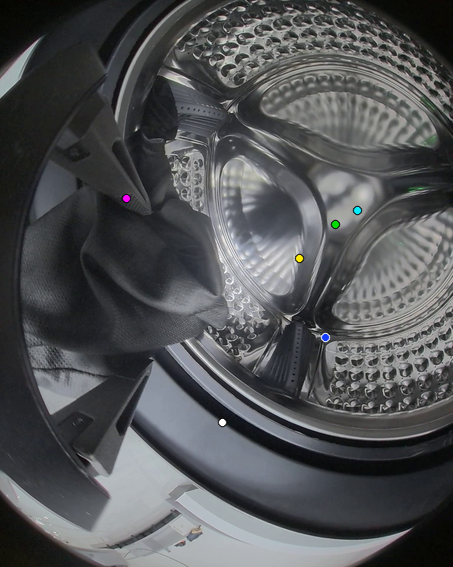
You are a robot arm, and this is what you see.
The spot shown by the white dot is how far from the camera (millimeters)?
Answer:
89 mm
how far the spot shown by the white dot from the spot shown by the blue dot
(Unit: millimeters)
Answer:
273 mm
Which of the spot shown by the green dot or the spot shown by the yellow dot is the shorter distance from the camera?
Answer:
the spot shown by the green dot
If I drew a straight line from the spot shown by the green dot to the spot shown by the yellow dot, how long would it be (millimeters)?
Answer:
83 mm
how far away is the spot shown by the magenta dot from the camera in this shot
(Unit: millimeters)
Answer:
73 mm
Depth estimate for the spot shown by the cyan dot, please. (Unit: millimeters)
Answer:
161 mm
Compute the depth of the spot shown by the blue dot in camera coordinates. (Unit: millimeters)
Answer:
271 mm
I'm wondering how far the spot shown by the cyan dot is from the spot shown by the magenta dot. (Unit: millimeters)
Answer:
261 mm
